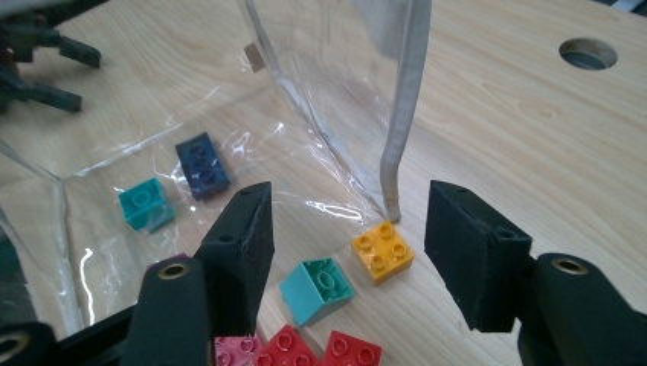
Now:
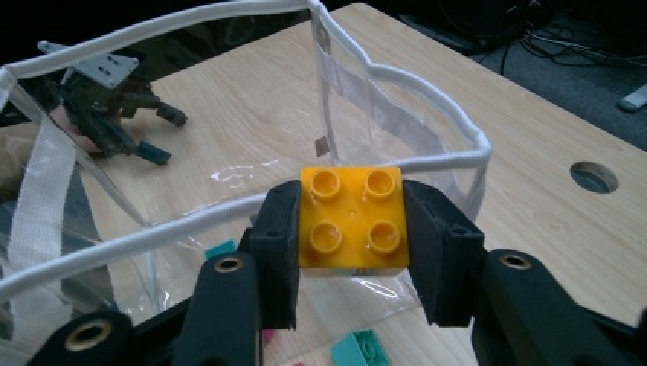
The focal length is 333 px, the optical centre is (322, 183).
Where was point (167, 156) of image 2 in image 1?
[76, 99]
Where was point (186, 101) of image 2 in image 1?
[103, 39]
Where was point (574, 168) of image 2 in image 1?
[564, 49]
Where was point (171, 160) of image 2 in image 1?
[85, 105]
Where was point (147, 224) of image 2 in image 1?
[57, 180]
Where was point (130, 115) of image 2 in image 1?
[27, 58]
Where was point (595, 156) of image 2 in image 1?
[588, 31]
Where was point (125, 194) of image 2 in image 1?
[32, 149]
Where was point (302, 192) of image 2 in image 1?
moved
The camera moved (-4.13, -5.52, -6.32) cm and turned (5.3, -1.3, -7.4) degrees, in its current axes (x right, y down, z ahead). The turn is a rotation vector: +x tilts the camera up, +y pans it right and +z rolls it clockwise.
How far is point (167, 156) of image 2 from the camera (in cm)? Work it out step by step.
Same point in image 1: (76, 99)
Lens distortion: small
Corrected for the turn = (76, 99) rotated by (-5.3, 1.3, 7.4) degrees = (103, 103)
Shift in x = 103 - 167 = -64 px
Pixels from centre = 103 - 322 = -219 px
Depth = (focal length · move right - pixels from centre · move ahead) / shift = (333 · (-4.13) - (-219) · (-6.32)) / (-64) = (-1375.29 - 1384.08) / (-64) = -2759.37 / (-64) = 43.1 cm
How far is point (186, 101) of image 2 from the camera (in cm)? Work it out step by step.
Same point in image 1: (103, 39)
Lens distortion: small
Corrected for the turn = (103, 39) rotated by (-5.3, 1.3, 7.4) degrees = (139, 51)
Shift in y = 51 - 101 = -50 px
Pixels from centre = 51 - 183 = -132 px
Depth = (focal length · move down - pixels from centre · move ahead) / shift = (333 · (-5.52) - (-132) · (-6.32)) / (-50) = (-1838.16 - 834.24) / (-50) = -2672.4 / (-50) = 53.4 cm
